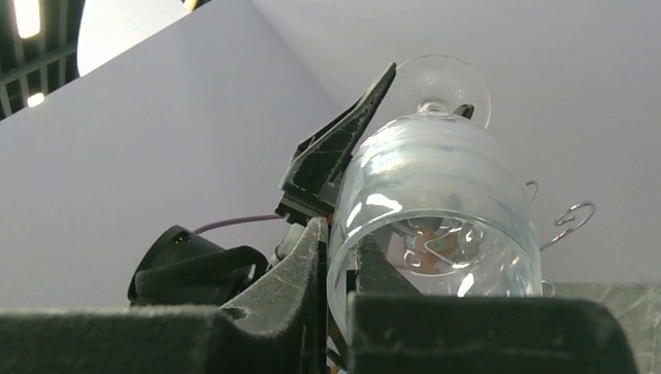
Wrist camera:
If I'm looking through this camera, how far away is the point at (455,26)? It's about 662 mm away.
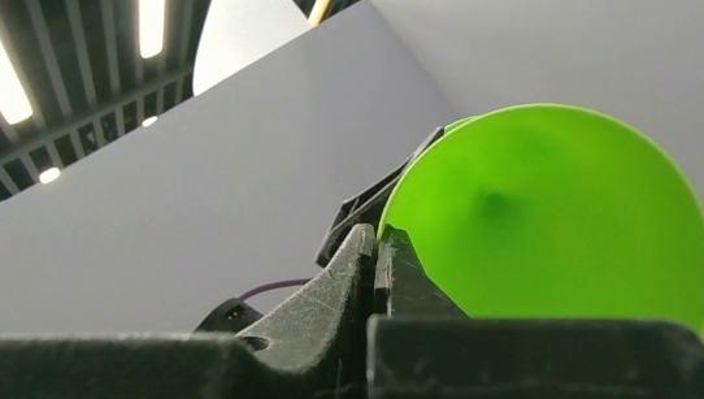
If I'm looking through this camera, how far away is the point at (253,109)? It's about 945 mm away.
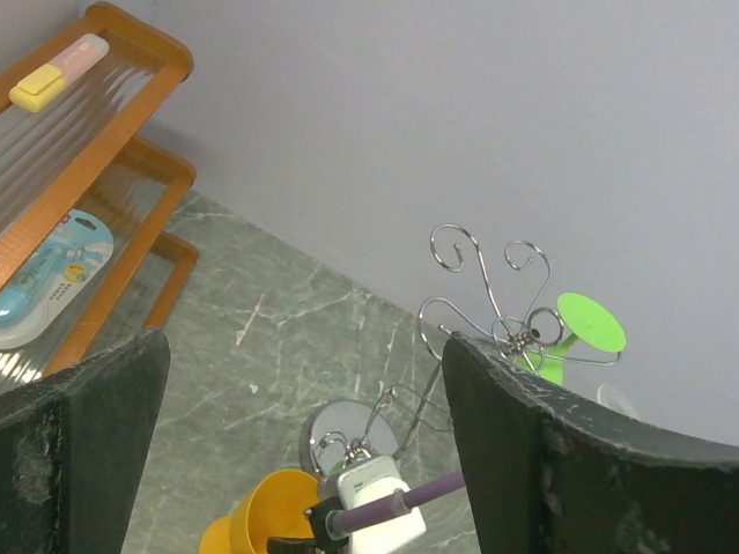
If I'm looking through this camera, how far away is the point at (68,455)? It's about 87 mm away.
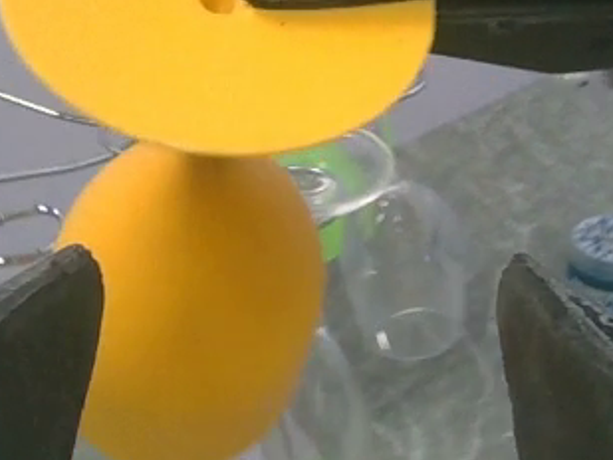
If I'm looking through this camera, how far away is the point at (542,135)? It's about 944 mm away.
